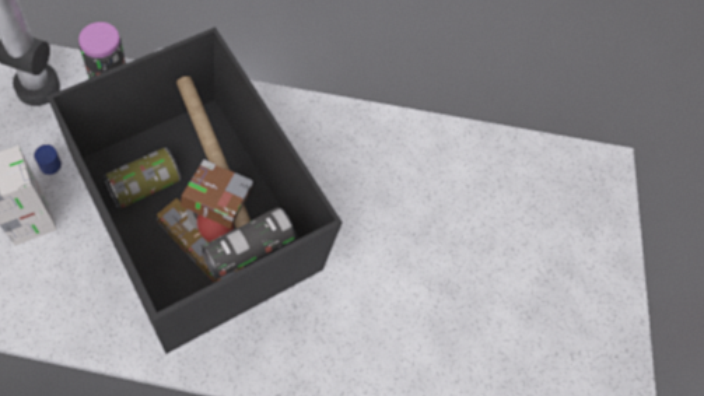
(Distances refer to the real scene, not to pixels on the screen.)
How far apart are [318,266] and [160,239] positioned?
10.96 inches

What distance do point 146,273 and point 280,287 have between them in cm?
23.1

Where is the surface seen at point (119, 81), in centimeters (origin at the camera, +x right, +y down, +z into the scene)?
(-37.9, -18.9, 108.3)

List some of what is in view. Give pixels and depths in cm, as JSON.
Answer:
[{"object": "jar", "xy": [101, 48], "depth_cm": 117.3}, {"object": "box", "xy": [13, 195], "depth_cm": 98.6}, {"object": "can", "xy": [248, 242], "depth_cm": 99.0}]

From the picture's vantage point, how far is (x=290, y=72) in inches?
88.38

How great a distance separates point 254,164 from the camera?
126.9cm

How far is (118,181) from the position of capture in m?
1.139

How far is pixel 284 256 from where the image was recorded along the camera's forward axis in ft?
3.274

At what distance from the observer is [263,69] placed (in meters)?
2.233

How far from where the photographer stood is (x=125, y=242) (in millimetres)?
1165

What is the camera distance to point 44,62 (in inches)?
46.05

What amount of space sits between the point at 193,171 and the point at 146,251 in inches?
6.80

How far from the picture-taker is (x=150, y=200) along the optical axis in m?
1.204

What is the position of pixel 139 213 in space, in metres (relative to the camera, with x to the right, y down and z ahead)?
(-0.376, 0.030, 1.191)

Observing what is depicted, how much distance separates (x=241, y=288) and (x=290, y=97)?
1.536ft
